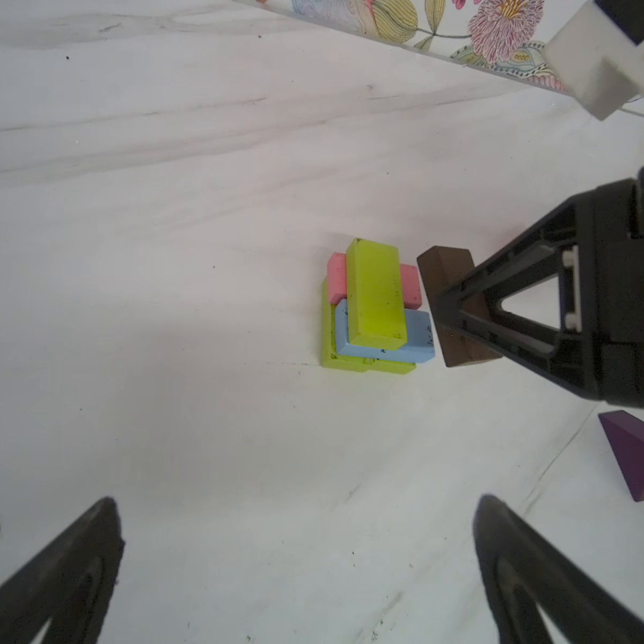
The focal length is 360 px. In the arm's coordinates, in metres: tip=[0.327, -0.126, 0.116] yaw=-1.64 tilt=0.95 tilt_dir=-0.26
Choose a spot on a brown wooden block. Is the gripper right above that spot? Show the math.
Brown wooden block: at (444, 272)
Spot straight below the gripper: (241, 513)
Offset right in the image ≈ 0.092 m
Offset up in the image ≈ 0.107 m
Image right, in the arm's axes = (cos(yaw), sin(yaw)) = (cos(-1.64), sin(-1.64)) = (-0.069, -0.998)
Image up, in the arm's axes = (-sin(yaw), cos(yaw)) = (0.998, -0.069)
Move = offset right * image right + offset up * image up = 0.092 * (-0.069, -0.998) + 0.107 * (0.998, -0.069) = (0.100, -0.099) m
Goal = tip + move = (0.327, -0.126) + (0.100, -0.099) = (0.427, -0.225) m
Length of the move = sqrt(0.100^2 + (-0.099)^2) = 0.141 m
Lined up (within 0.02 m)? 0.141 >= 0.02, so no
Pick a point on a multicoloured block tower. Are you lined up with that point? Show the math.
Multicoloured block tower: at (374, 312)
Spot straight below the gripper: (241, 513)
Offset right in the image ≈ 0.063 m
Offset up in the image ≈ 0.095 m
Image right, in the arm's axes = (cos(yaw), sin(yaw)) = (cos(-1.64), sin(-1.64)) = (-0.069, -0.998)
Image up, in the arm's axes = (-sin(yaw), cos(yaw)) = (0.998, -0.069)
Move = offset right * image right + offset up * image up = 0.063 * (-0.069, -0.998) + 0.095 * (0.998, -0.069) = (0.090, -0.069) m
Goal = tip + move = (0.327, -0.126) + (0.090, -0.069) = (0.417, -0.195) m
Length of the move = sqrt(0.090^2 + (-0.069)^2) = 0.113 m
Lined up (within 0.02 m)? 0.113 >= 0.02, so no
